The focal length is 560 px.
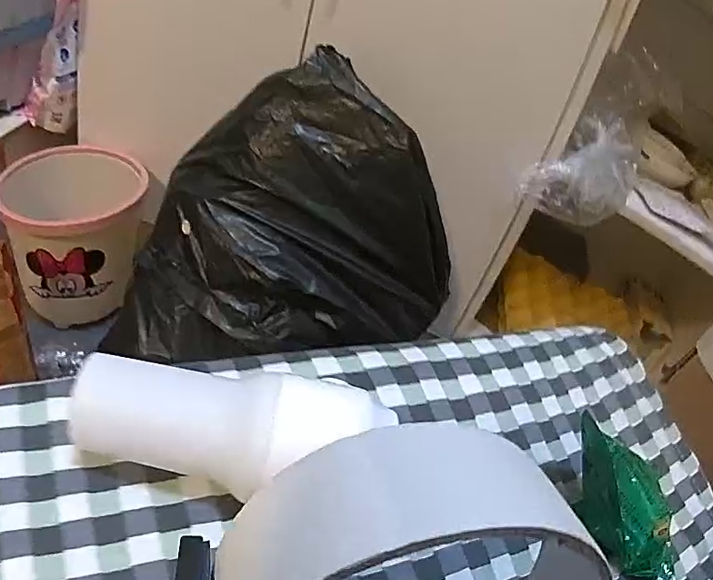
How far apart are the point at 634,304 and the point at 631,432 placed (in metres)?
0.969

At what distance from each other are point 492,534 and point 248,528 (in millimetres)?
44

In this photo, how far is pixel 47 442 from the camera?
0.521 ft

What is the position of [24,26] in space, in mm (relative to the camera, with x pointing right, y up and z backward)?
(-474, 447, -703)

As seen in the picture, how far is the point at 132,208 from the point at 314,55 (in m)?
0.332

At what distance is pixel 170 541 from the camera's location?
0.149 m

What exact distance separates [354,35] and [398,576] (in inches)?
25.66

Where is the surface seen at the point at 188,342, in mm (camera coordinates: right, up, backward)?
(-205, -63, -665)

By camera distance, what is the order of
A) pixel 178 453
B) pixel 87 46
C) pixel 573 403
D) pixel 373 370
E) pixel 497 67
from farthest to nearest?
pixel 87 46 > pixel 497 67 > pixel 573 403 > pixel 373 370 > pixel 178 453

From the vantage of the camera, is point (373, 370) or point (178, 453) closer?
point (178, 453)

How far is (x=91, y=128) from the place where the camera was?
82.1 centimetres

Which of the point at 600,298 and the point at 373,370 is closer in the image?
the point at 373,370

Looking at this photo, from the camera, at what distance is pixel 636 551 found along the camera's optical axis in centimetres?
16.6

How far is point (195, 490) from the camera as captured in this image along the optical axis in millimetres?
165

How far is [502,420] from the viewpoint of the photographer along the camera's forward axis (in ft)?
0.745

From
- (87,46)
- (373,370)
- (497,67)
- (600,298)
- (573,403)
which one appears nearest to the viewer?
(373,370)

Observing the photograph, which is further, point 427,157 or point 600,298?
point 600,298

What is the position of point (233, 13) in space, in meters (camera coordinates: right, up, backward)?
(-0.137, 0.376, -0.676)

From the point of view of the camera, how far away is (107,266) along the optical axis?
0.762 meters

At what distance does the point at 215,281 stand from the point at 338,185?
18.9 centimetres

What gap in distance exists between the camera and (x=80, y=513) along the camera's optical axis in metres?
0.146

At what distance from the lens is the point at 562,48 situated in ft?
2.015

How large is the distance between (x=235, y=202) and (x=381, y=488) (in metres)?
0.612
